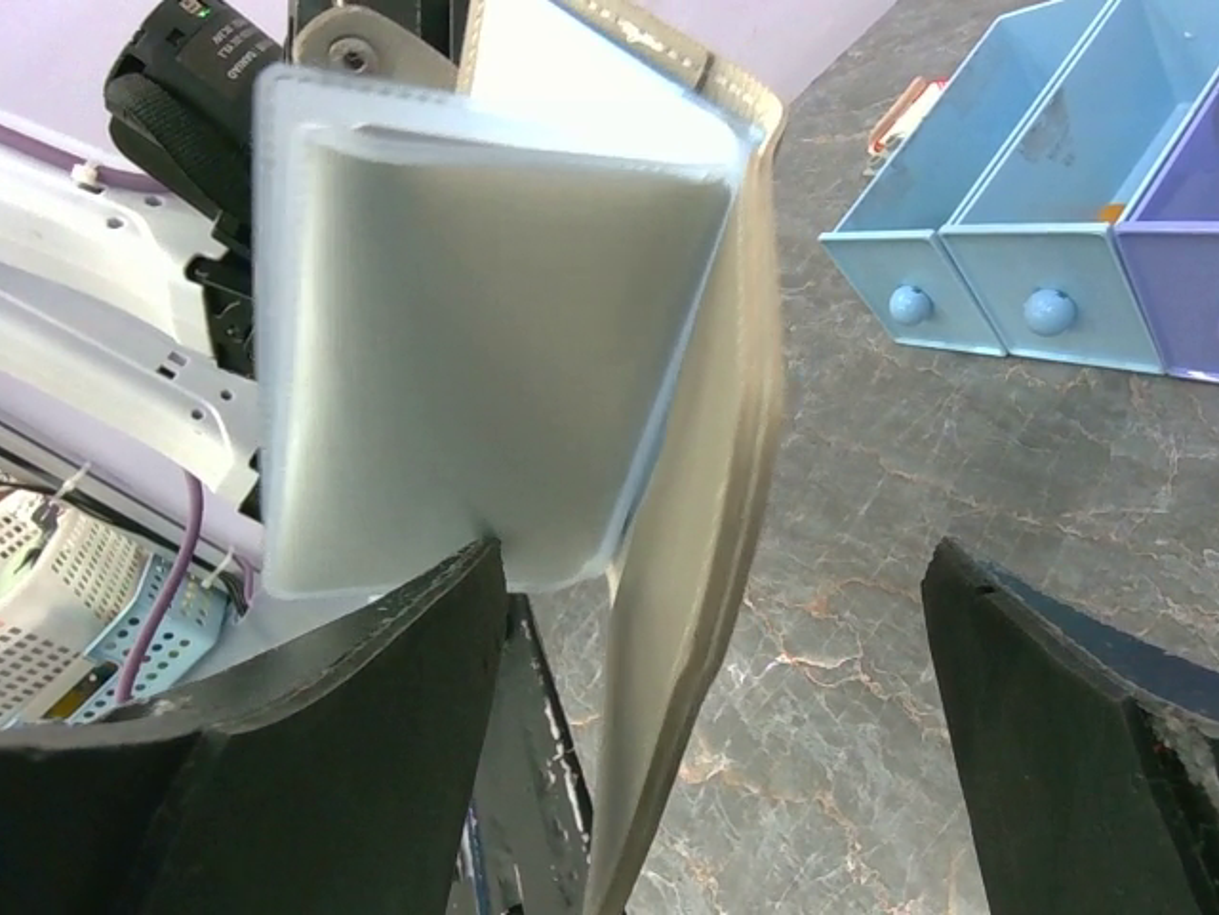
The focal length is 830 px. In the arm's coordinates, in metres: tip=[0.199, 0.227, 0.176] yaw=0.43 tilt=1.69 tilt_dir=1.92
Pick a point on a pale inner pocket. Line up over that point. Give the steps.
Pale inner pocket: at (475, 344)
Where the gripper would land: (1038, 859)
Offset right in the picture ~ -0.004 m
Offset up in the picture ~ 0.003 m
Picture right, in the arm's axes = (cos(yaw), sin(yaw)) = (cos(0.43), sin(0.43)) = (0.909, 0.417)
Picture up, in the arm's axes = (-sin(yaw), cos(yaw)) = (-0.417, 0.909)
Move = offset right * picture right + offset up * picture up = -0.004 * (0.909, 0.417) + 0.003 * (-0.417, 0.909) = (-0.005, 0.001) m
New position = tip + move = (0.199, 0.227) + (-0.005, 0.001) = (0.194, 0.228) m
Distance to move = sqrt((-0.005)**2 + 0.001**2) = 0.005 m
Already lined up (within 0.02 m)? 0.005 < 0.02, so yes
